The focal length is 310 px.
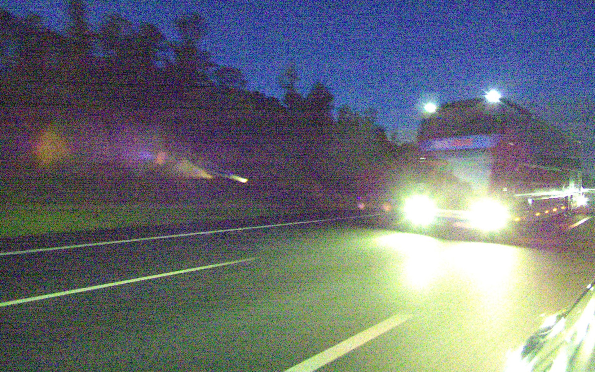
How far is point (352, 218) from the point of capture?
14.0 metres

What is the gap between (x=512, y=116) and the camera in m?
8.64

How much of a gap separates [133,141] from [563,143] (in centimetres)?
2290

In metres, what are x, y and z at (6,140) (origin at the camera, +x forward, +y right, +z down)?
(15.24, -14.24, -2.01)

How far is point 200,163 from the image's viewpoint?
2036 cm

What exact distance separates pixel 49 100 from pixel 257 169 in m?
14.4

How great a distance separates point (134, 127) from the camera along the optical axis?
73.2ft

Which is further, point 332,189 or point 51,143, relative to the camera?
point 332,189

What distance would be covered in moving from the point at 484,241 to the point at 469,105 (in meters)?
3.87

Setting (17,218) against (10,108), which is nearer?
(17,218)

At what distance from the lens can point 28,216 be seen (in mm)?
10232

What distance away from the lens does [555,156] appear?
1175 centimetres

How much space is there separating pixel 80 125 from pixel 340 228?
60.3ft

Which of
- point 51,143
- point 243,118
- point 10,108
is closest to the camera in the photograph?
point 51,143

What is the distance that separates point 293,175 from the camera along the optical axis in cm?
2351

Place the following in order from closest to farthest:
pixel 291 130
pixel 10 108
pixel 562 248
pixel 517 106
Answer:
pixel 562 248 < pixel 517 106 < pixel 10 108 < pixel 291 130

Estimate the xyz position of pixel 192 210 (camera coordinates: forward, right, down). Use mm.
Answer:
(14191, -4639, 1221)

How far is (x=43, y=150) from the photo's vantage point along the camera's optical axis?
15782mm

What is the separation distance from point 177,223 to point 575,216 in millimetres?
18002

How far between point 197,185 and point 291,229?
9.74 metres

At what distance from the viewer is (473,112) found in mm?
10389

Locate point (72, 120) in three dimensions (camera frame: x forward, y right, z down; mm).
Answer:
(19640, -14137, -3803)

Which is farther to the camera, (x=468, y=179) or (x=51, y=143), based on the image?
(x=51, y=143)
